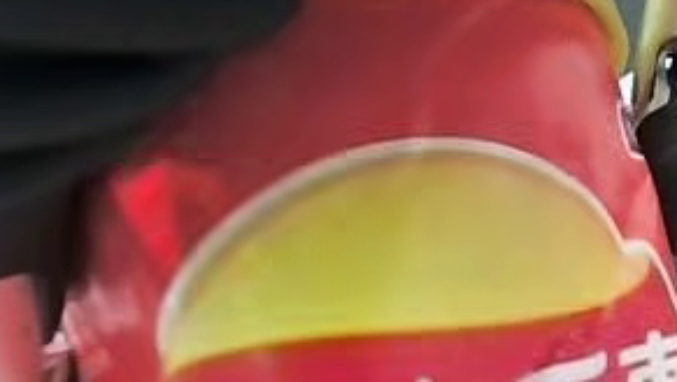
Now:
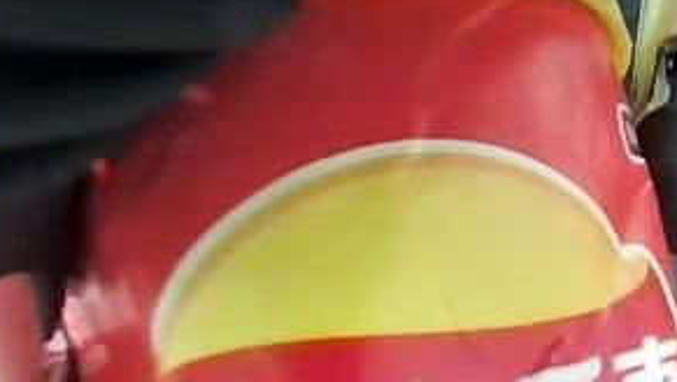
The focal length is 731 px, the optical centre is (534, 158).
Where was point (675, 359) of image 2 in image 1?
on the gripper
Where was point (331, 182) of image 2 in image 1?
moved
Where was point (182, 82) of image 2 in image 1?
on the gripper
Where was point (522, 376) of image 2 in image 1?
moved
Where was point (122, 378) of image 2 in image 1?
on the gripper
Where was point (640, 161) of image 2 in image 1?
on the gripper
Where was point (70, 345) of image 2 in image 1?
on the gripper
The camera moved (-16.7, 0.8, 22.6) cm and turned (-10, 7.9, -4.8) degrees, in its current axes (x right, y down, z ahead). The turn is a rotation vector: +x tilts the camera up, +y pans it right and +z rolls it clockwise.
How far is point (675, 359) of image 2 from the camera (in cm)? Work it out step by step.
Same point in image 1: it moves with the camera, so can't triangulate
Depth ~ 7.7 cm
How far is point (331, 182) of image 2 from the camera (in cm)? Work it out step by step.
Same point in image 1: it moved, so can't triangulate
Depth ~ 6.8 cm
